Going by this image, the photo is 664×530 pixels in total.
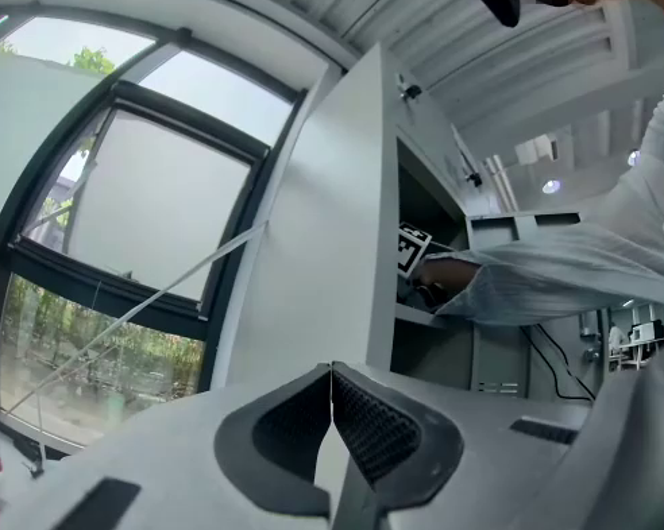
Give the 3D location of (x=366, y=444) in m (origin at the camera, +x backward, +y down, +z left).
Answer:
(-0.074, 0.081, -0.016)

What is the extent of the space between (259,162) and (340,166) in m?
0.781

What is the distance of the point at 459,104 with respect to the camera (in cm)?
125.5

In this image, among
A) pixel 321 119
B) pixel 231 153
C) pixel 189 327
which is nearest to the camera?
pixel 321 119

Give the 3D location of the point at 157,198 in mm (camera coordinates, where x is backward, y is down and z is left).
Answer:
(-632, -263, 688)

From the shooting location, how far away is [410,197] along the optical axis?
374 millimetres

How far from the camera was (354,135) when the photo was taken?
28.6 cm

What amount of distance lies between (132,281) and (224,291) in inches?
13.32

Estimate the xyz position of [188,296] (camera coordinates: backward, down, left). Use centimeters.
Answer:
(-64.2, 11.4, 51.9)

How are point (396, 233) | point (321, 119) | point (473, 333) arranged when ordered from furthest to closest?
point (321, 119), point (473, 333), point (396, 233)

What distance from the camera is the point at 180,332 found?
58.1 centimetres

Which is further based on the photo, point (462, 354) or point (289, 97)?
point (289, 97)

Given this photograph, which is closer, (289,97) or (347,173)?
(347,173)

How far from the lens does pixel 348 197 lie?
0.772 ft

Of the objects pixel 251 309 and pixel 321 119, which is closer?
pixel 251 309

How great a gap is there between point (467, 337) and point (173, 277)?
89.4 cm

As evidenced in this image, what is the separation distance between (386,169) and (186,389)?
0.912 m

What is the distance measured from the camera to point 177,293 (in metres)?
0.626

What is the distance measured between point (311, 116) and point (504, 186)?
17.196 ft

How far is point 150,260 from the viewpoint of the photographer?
1.948 ft

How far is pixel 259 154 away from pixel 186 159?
33.9 cm

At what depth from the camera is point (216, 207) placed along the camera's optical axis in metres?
0.779

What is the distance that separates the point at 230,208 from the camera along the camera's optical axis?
0.815m
